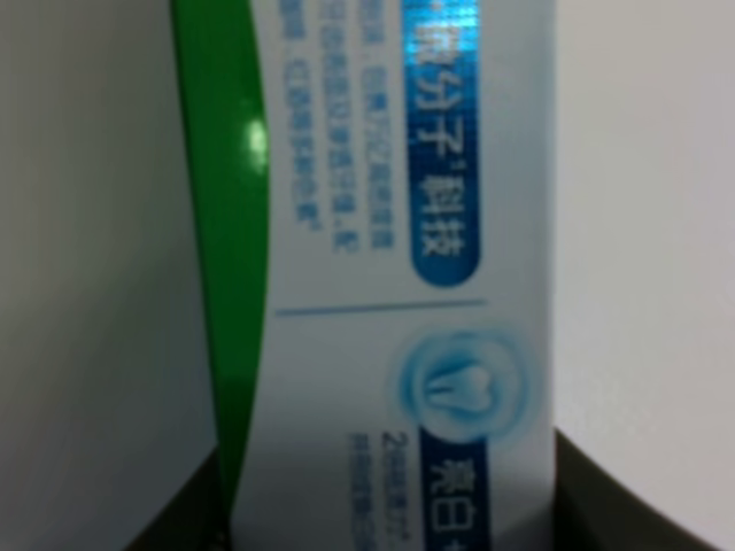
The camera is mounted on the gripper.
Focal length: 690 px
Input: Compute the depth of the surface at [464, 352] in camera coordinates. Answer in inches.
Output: Roughly 3 inches from the viewpoint.
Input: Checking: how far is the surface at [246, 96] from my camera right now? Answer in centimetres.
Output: Maybe 7 centimetres.
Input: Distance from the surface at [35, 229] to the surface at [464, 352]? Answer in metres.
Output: Roughly 0.09 metres in a straight line.
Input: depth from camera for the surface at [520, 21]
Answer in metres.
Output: Looks like 0.07 metres.
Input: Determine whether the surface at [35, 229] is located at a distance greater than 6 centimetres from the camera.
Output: yes
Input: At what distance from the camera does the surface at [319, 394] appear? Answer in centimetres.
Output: Around 7 centimetres.
